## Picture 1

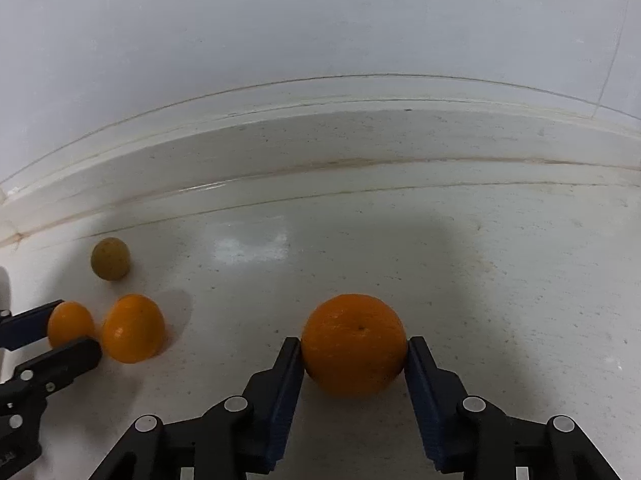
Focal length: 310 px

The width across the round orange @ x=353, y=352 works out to 0.038 m.
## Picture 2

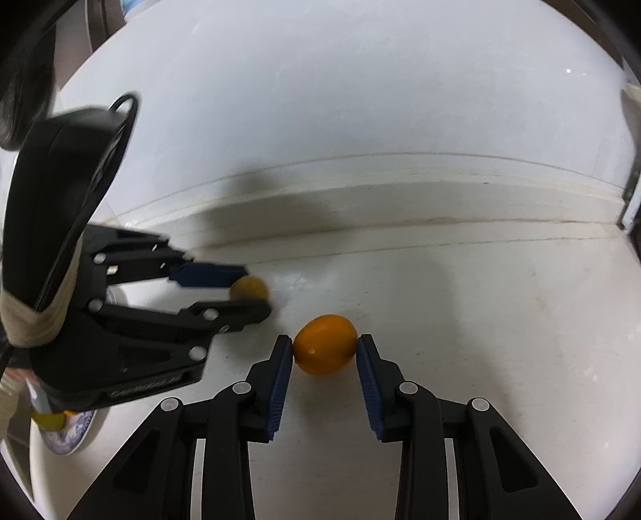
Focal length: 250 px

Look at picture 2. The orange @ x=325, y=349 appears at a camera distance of 0.110 m.
